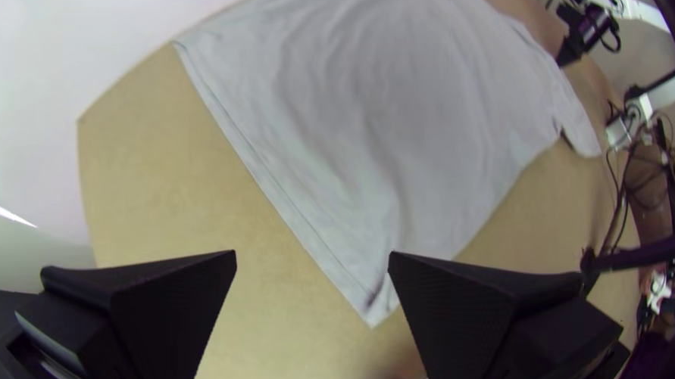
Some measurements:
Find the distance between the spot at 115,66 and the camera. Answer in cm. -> That's 31.9cm.
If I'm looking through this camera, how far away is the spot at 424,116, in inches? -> Roughly 12.2in from the viewpoint.
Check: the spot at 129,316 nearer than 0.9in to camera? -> no
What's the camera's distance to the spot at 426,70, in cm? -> Approximately 33.5cm.
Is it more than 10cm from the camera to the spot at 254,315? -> yes
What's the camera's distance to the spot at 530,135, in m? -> Looks like 0.310m.
